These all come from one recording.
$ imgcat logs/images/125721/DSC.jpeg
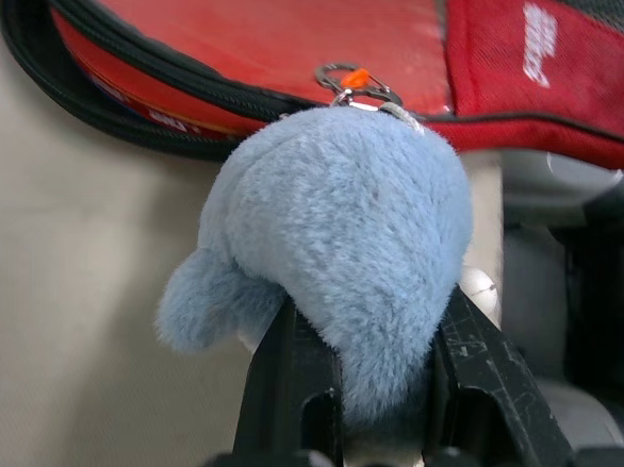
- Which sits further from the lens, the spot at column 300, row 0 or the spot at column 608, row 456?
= spot at column 300, row 0
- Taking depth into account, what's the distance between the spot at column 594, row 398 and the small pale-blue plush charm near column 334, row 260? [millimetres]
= 330
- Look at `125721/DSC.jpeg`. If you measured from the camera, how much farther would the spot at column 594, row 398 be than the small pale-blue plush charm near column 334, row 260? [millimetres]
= 232
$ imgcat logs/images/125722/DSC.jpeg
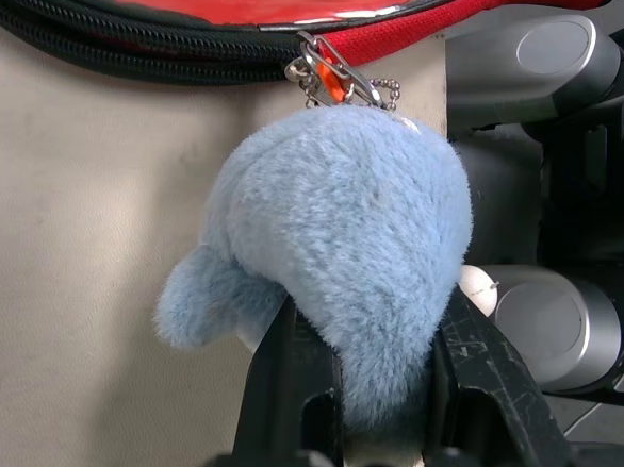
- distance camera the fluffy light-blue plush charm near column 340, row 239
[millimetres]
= 64
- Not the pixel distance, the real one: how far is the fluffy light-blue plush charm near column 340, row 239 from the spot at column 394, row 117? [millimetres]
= 24
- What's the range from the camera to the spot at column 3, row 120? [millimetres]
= 126
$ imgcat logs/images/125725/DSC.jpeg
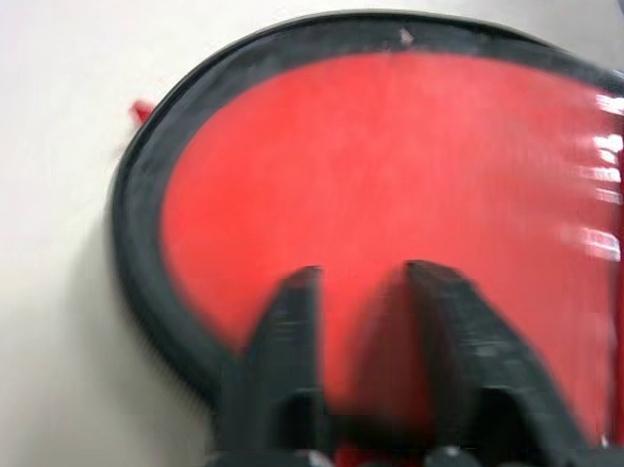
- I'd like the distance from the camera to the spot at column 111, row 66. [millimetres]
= 200
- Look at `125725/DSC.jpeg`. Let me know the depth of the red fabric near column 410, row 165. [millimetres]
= 130
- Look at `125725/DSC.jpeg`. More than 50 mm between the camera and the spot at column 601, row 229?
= Yes.
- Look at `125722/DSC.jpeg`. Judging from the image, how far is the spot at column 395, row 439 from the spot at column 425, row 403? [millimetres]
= 8
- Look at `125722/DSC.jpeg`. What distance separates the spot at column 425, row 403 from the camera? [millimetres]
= 67
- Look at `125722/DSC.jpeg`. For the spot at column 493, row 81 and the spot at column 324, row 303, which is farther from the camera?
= spot at column 493, row 81
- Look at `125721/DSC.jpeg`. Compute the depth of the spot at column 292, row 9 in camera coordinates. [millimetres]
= 157
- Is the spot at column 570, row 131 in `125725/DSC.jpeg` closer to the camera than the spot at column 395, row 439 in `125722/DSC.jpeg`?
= No.
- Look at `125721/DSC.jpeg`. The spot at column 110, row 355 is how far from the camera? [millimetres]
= 120
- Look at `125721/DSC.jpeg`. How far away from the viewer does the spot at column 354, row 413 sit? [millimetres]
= 65
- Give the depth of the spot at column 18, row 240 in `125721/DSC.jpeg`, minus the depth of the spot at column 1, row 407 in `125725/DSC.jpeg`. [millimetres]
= 20
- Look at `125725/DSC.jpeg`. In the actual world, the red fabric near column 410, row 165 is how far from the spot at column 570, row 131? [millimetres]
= 57
